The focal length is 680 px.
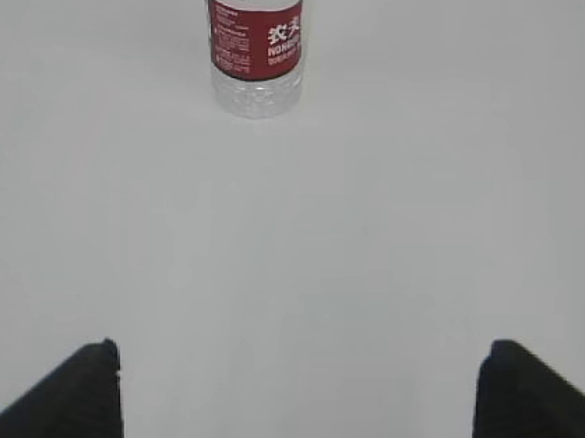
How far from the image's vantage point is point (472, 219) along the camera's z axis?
425 millimetres

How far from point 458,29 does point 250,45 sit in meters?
0.20

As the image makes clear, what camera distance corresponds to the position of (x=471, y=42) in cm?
53.6

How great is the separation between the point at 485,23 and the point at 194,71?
0.24 m

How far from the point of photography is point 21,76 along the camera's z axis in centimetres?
49.3

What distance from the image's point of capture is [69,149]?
0.45 metres

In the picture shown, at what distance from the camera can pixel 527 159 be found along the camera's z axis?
18.06 inches

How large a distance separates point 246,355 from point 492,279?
0.15m

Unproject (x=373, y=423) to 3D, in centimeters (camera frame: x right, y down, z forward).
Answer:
(4.0, 10.2, 34.2)

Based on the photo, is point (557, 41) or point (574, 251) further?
point (557, 41)

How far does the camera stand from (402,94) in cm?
49.6

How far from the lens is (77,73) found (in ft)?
1.63

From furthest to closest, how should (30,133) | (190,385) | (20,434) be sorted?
(30,133) > (190,385) > (20,434)

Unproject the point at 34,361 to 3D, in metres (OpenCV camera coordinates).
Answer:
(-0.133, 0.074, 0.357)

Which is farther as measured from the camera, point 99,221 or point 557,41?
point 557,41

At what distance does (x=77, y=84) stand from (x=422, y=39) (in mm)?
262

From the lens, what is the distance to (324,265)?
0.40 m

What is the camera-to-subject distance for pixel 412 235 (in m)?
0.42

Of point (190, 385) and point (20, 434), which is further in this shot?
point (190, 385)

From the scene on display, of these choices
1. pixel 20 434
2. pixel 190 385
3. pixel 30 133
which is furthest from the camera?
pixel 30 133

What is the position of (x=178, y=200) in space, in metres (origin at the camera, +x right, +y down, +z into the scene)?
(-0.072, -0.012, 0.429)

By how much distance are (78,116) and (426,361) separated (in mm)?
283
